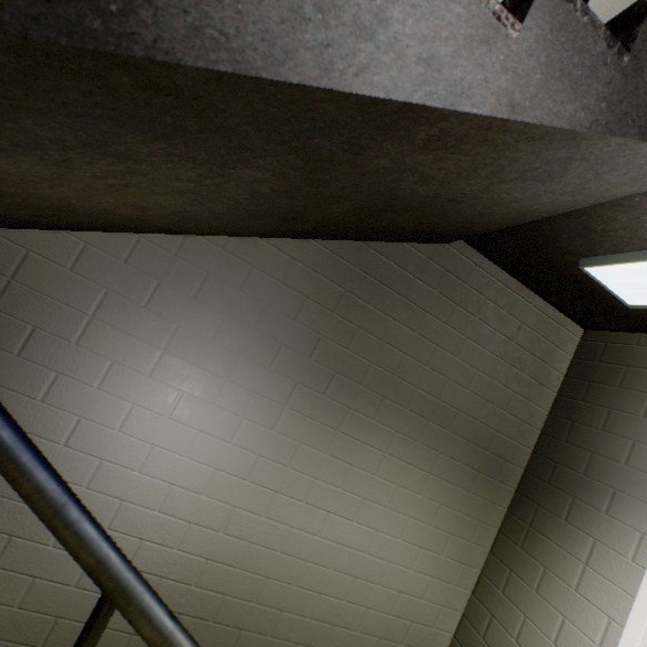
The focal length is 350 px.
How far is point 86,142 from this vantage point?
86 cm

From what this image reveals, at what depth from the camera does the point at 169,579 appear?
205 cm

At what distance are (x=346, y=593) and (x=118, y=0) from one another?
9.91 ft

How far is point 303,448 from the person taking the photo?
2.26 meters

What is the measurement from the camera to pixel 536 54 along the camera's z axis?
815 millimetres

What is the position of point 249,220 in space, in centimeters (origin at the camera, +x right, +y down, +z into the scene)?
(-36, -50, 170)

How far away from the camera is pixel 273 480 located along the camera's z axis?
2.21 metres

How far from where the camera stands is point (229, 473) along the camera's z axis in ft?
6.98

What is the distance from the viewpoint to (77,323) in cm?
185

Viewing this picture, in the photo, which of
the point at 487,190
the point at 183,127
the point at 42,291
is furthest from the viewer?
the point at 42,291

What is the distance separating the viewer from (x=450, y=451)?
2.61m

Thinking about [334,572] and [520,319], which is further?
[520,319]

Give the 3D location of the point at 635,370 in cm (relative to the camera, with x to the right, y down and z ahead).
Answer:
(217, 33, 249)

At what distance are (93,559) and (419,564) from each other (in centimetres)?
269

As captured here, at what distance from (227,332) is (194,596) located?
158cm

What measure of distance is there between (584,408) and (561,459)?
42 cm

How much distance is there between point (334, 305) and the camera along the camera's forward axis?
2281 millimetres

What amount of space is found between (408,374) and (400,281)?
646 mm

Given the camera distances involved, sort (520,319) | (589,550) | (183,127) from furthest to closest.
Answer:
(520,319) → (589,550) → (183,127)

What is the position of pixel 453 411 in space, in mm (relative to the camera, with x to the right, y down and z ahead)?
(951, 645, 2601)

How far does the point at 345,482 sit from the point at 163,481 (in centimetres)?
113

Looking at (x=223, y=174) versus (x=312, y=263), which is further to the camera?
(x=312, y=263)

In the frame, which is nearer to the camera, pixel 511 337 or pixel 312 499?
pixel 312 499
